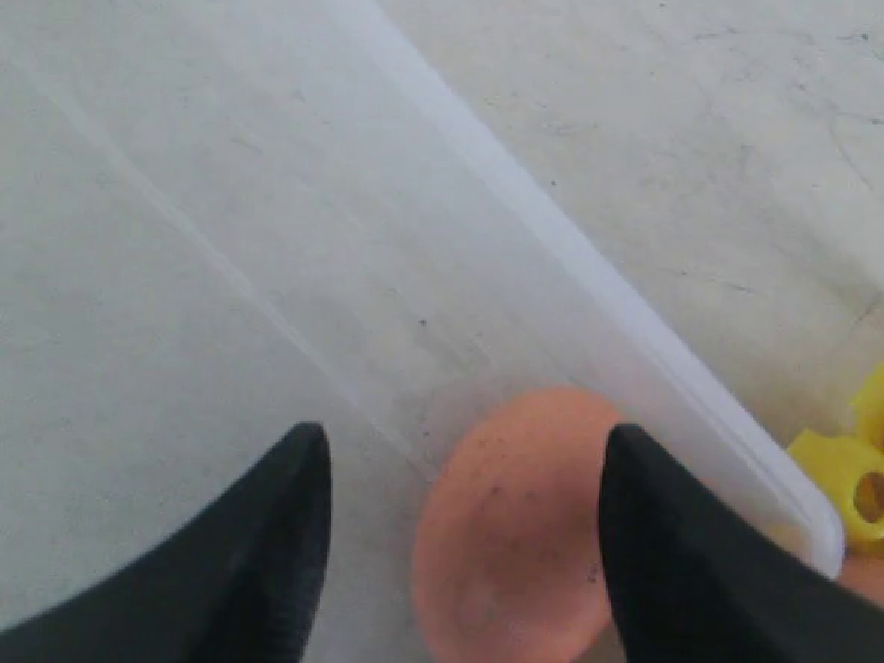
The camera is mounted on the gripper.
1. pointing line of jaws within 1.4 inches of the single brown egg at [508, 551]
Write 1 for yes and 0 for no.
1
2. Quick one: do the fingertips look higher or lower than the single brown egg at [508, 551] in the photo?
higher
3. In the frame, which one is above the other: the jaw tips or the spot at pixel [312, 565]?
the jaw tips
